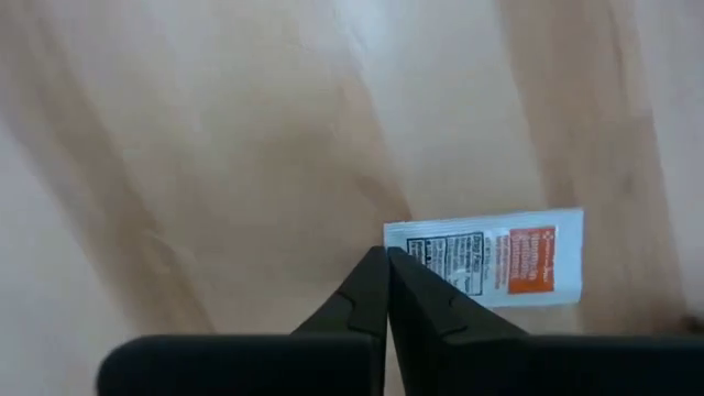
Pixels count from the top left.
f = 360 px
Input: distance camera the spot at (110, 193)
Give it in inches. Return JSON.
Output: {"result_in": 4.0}
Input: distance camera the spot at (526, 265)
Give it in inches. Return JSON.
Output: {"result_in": 4.8}
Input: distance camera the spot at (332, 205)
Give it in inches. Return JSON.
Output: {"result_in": 4.4}
